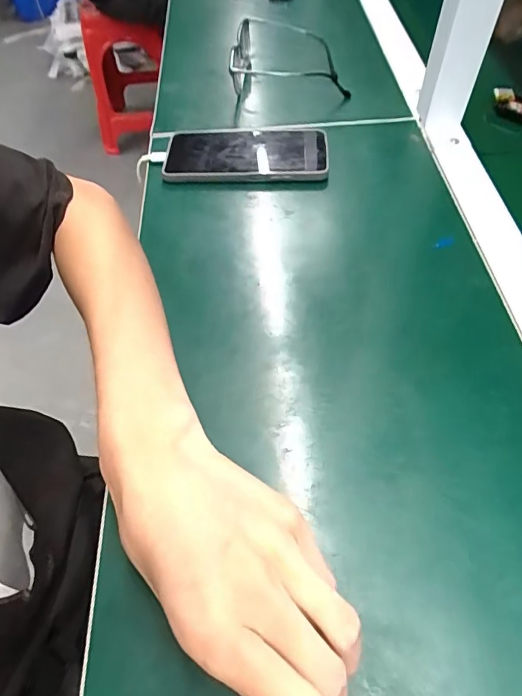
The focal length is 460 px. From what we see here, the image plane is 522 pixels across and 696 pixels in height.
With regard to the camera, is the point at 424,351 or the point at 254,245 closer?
the point at 424,351

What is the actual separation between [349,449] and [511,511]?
0.099 meters

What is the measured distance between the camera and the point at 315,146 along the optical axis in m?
0.464

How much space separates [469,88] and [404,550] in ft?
1.352

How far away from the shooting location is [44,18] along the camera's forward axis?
2131 millimetres

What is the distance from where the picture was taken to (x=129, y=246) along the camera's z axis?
34.2 cm

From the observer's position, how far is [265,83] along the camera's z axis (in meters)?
0.560

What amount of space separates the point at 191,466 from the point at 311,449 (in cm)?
9.4

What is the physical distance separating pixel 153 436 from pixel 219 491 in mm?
49

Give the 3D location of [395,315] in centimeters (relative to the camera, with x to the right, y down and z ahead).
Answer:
(10.6, -2.6, 35.7)

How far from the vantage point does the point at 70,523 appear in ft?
1.261

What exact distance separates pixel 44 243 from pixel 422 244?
12.12 inches

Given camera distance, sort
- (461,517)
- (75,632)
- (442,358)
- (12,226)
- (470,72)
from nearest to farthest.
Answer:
1. (461,517)
2. (12,226)
3. (442,358)
4. (75,632)
5. (470,72)

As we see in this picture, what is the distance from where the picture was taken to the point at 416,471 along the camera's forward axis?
284 mm

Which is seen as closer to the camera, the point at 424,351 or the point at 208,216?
the point at 424,351

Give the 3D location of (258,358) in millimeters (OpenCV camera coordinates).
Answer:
(-2, 8, 338)

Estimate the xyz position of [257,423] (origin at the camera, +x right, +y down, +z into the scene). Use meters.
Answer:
(-0.002, 0.052, 0.311)

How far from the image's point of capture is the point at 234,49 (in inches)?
21.19

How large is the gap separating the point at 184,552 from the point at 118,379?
11.2 cm

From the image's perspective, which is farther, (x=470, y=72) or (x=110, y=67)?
(x=110, y=67)

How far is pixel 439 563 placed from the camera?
25.6 centimetres

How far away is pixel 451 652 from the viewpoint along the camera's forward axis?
0.233 meters

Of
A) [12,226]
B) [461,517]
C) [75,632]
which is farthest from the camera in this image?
[75,632]
